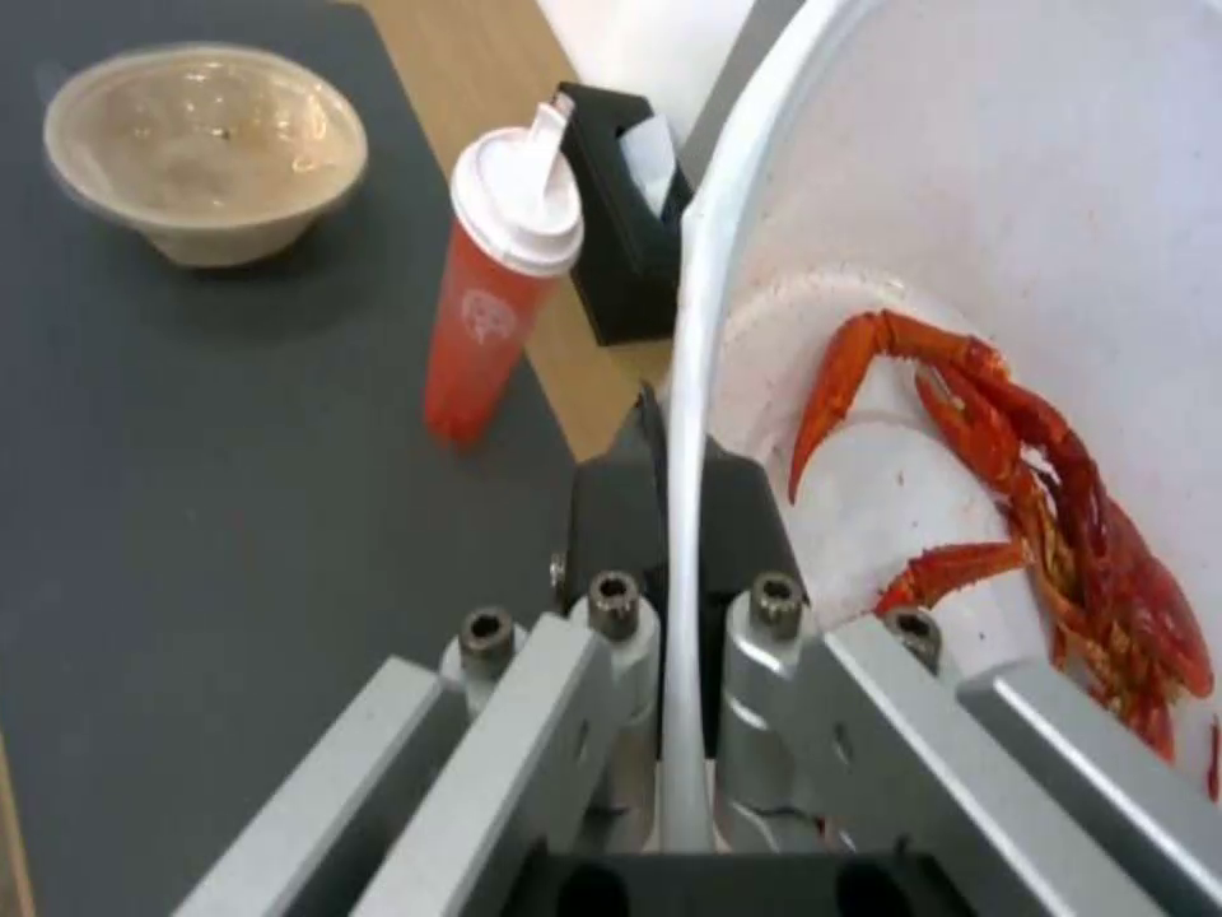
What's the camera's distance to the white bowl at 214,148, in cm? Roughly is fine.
50 centimetres.
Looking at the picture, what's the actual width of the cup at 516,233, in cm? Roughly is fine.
8 centimetres.
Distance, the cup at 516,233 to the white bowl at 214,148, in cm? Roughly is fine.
31 centimetres.
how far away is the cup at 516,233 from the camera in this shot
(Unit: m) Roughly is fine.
0.38 metres.
